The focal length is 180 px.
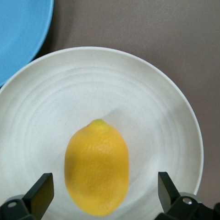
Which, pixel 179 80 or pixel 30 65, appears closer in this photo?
pixel 30 65

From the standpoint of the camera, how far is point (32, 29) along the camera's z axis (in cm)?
17.6

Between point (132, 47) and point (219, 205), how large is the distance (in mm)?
157

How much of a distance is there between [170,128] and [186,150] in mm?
28

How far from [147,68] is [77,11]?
0.312 ft

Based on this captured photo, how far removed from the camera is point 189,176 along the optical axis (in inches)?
7.00

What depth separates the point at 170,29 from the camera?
0.605ft

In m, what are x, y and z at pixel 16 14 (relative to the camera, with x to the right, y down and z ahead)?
(-0.093, -0.096, 0.181)

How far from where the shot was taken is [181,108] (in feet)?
0.547

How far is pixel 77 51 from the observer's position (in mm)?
161

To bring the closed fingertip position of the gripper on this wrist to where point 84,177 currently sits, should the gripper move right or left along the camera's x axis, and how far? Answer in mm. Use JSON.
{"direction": "left", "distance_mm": 19}

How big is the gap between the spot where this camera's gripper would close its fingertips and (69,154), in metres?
0.039

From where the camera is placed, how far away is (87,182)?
0.154 m

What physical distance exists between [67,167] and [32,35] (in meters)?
0.131

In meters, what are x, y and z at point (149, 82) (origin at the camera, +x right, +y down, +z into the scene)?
(0.039, -0.028, 0.175)

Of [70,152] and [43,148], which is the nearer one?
[70,152]

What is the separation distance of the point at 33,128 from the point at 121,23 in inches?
5.77

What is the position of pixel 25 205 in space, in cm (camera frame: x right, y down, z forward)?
(-5.2, 5.9, 11.1)

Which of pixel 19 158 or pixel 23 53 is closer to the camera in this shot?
pixel 23 53

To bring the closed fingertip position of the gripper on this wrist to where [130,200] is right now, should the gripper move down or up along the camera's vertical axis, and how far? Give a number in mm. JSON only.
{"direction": "down", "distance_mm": 43}

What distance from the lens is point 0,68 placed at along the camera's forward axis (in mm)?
182

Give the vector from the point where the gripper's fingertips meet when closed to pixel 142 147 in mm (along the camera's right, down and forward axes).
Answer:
(39, -19, 30)

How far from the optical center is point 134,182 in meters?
0.200

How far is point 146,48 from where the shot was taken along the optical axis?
0.619 ft
